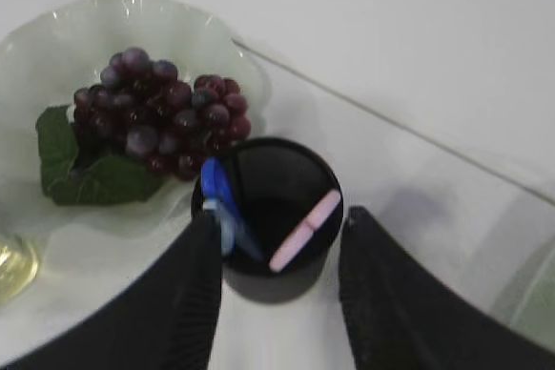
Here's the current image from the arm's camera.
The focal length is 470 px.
1. How far away is the scissors at (222, 187) from the hand's fingertips? Report lengths in centimeters.
13.5 cm
